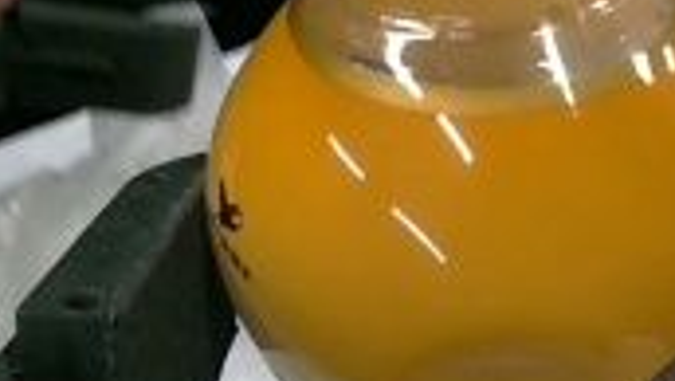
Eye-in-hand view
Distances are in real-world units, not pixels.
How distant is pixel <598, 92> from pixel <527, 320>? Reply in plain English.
Roughly 1.9 cm.
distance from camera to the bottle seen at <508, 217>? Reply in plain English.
Roughly 6.6 cm from the viewpoint.
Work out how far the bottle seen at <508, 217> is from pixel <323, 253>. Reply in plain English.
Best guess: 1.6 cm.
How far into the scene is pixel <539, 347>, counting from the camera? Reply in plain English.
Approximately 6.7 cm.
